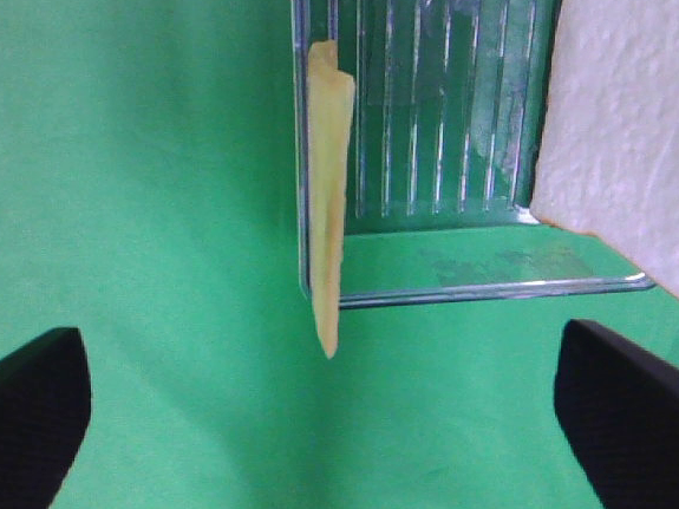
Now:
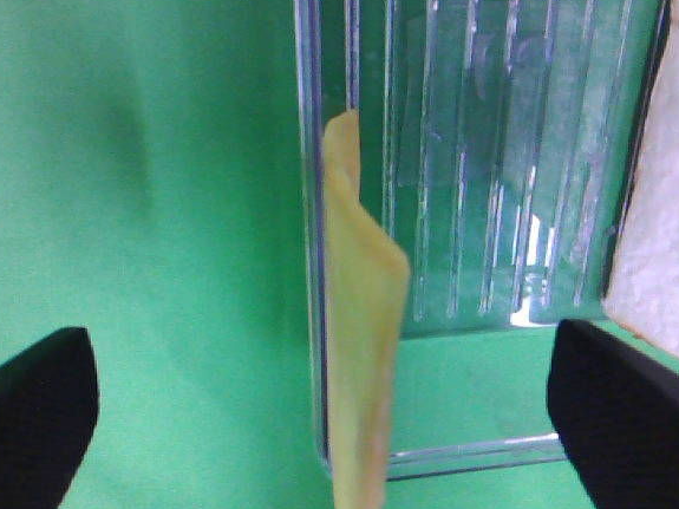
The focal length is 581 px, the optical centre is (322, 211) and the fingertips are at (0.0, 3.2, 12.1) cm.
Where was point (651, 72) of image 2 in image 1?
[555, 21]
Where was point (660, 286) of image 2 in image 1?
[565, 180]
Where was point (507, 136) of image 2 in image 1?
[450, 67]
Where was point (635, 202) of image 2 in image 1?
[548, 120]
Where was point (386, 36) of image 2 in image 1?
out of view
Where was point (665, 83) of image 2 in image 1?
[563, 26]
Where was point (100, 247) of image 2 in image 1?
[142, 145]
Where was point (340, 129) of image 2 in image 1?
[322, 47]
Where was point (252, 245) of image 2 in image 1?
[255, 149]
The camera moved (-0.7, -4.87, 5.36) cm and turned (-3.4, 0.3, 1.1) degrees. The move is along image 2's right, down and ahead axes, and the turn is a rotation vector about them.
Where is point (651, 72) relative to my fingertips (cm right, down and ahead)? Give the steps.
Same point in image 1: (555, 21)
Lens distortion: small
Corrected for the turn = (555, 21) rotated by (3.4, -0.3, -1.1) degrees = (552, -22)
Shift in x = 552 - 651 = -99 px
Pixels from centre = 552 - 322 = 230 px
Depth = (focal length * move right - pixels from centre * move ahead) / shift = (581 * (-0.7) - 230 * 5.36) / (-99) = (-406.7 - 1232.8) / (-99) = -1639.5 / (-99) = 16.6 cm
Right of the camera = (x - centre x) * depth / focal length = (651 - 322) * 16.6 / 581 = 9.4 cm
Down from the camera = (y - centre y) * depth / focal length = (72 - 211) * 16.6 / 581 = -4.0 cm
From the fingertips = (right, down, depth) - fingertips = (9.4, -4.0, 16.6) - (0.0, 3.2, 12.1) = (9.4, -7.2, 4.5) cm
Between the fingers? no
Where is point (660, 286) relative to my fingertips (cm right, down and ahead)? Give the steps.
Same point in image 1: (565, 180)
Lens distortion: small
Corrected for the turn = (565, 180) rotated by (3.4, -0.3, -1.1) degrees = (562, 141)
Shift in y = 141 - 286 = -145 px
Pixels from centre = 141 - 211 = -70 px
Depth = (focal length * move down - pixels from centre * move ahead) / shift = (581 * (-4.87) - (-70) * 5.36) / (-145) = (-2829.47 - (-375.2)) / (-145) = -2454.27 / (-145) = 16.9 cm
Right of the camera = (x - centre x) * depth / focal length = (660 - 322) * 16.9 / 581 = 9.8 cm
Down from the camera = (y - centre y) * depth / focal length = (286 - 211) * 16.9 / 581 = 2.2 cm
From the fingertips = (right, down, depth) - fingertips = (9.8, 2.2, 16.9) - (0.0, 3.2, 12.1) = (9.8, -1.0, 4.8) cm
Between the fingers? no
